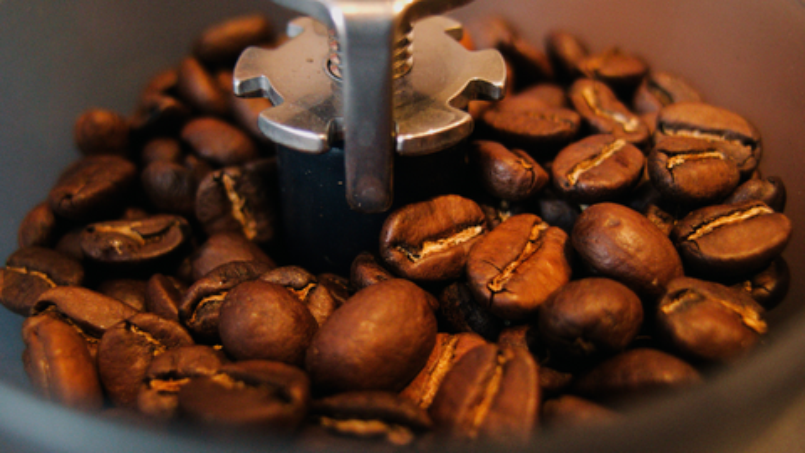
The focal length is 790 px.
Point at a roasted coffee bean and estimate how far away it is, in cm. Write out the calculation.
Position in the image: (249, 396)
Edges: (180, 400), (309, 395)
Span in pixels = √((309 − 180)² + (400 − 395)²) = 129 px
Actual span ≈ 1.2 cm
Depth = focal length × actual span ÷ span in pixels = 790 × 1.2 ÷ 129 = 7.3 cm
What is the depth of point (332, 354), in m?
0.076
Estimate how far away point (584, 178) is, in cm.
9.5
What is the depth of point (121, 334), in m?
0.084
